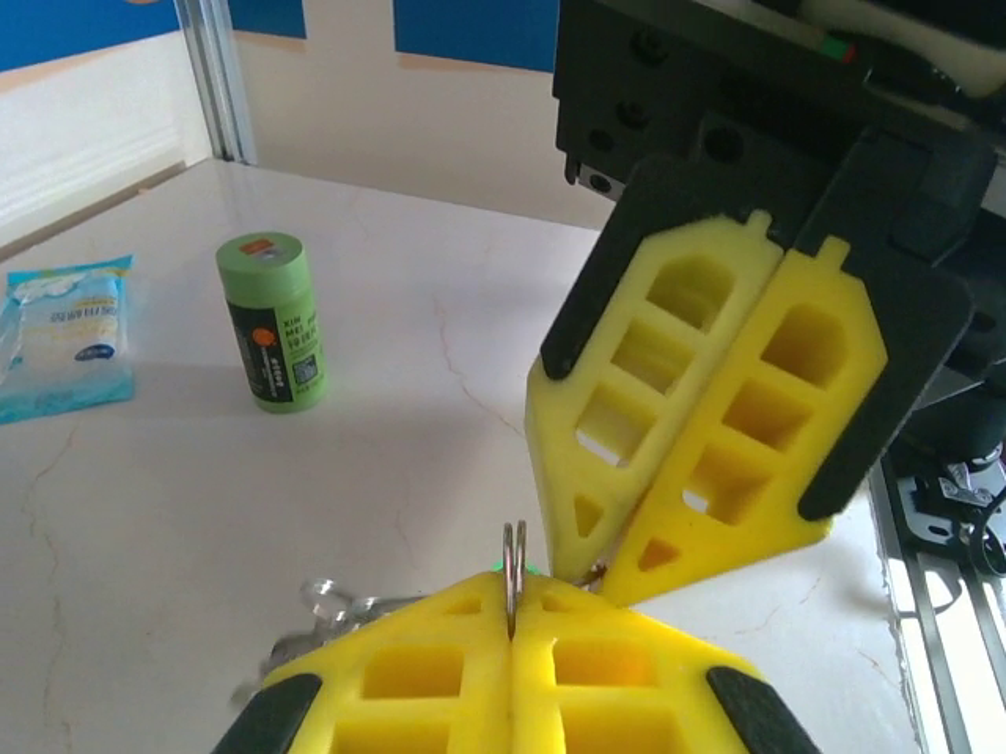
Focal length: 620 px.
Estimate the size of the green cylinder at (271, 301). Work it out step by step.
Physical size ≈ 11.4 cm
Opposite edges: (255, 234), (299, 410)
Size in pixels = √((299 - 255)² + (410 - 234)²) = 181 px
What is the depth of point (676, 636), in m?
0.07
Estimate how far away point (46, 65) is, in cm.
57.1
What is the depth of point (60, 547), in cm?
31.9
